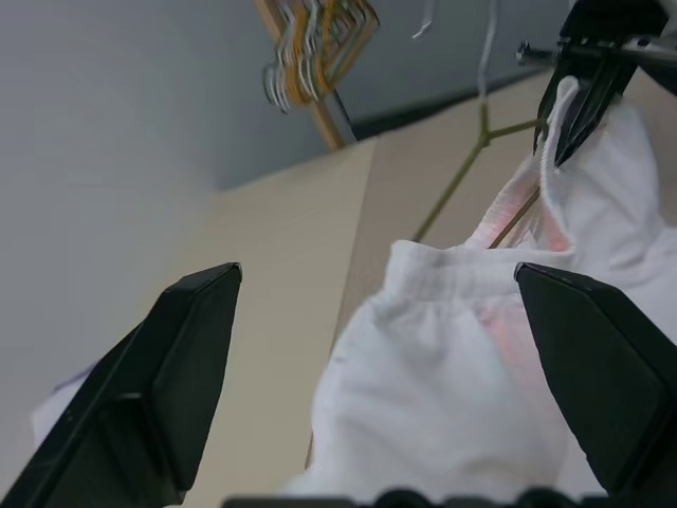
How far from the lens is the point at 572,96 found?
0.274 m

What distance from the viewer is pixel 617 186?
0.987ft

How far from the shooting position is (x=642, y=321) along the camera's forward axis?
2.77 inches

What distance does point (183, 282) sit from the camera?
83mm

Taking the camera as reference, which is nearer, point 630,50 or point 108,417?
point 108,417

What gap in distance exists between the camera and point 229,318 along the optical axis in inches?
3.69

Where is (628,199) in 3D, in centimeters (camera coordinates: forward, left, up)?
(30.0, -21.2, 4.0)

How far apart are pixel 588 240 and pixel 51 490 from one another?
1.123 ft

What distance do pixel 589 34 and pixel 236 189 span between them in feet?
2.251

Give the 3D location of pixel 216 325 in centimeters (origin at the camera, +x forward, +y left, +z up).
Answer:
(8.4, 2.4, -1.4)

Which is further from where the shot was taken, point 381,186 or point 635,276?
point 381,186

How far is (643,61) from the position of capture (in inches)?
9.75

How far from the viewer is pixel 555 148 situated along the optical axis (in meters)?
0.282

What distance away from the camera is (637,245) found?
11.69 inches

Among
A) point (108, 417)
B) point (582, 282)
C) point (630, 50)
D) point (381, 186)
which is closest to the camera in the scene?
point (108, 417)

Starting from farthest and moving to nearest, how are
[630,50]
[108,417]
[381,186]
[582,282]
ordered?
1. [381,186]
2. [630,50]
3. [582,282]
4. [108,417]

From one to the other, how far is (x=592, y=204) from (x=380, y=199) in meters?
0.288

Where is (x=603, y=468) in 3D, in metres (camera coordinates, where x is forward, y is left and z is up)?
(0.071, -0.046, -0.037)

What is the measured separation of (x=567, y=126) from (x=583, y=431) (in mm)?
263

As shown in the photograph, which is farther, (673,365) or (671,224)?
(671,224)

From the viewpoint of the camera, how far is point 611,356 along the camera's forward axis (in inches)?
2.77

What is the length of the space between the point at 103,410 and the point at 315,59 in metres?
0.620
